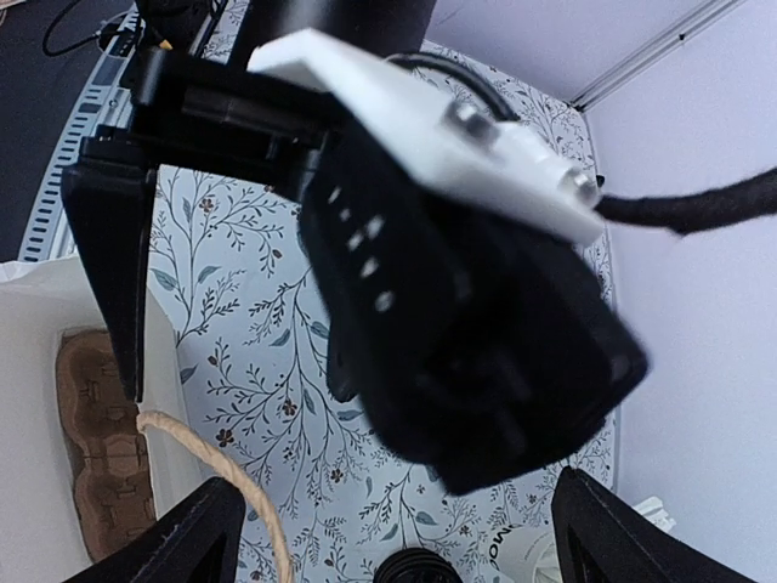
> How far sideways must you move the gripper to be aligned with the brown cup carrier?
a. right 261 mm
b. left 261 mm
b. left 261 mm
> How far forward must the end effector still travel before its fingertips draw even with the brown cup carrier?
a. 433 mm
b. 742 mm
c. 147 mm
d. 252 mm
c. 147 mm
